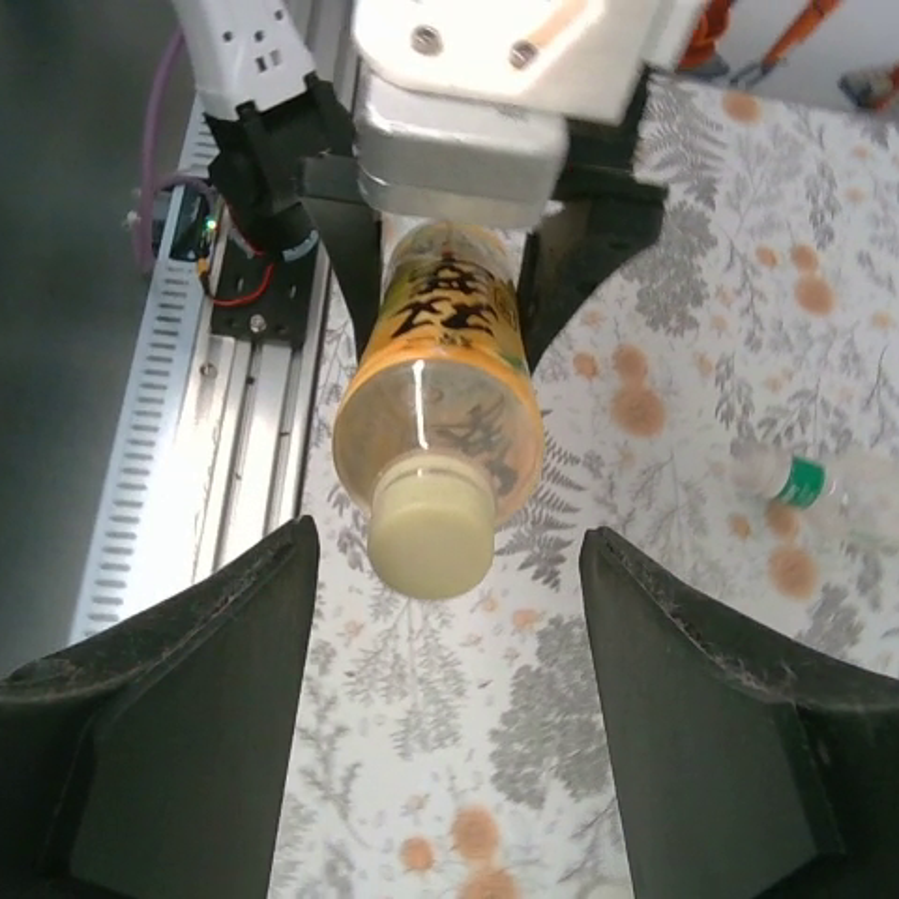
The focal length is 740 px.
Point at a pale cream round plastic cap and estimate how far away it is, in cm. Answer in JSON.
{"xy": [429, 544], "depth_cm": 17.1}
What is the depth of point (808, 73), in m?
0.795
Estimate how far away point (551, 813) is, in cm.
48.3
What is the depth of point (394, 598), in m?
0.513
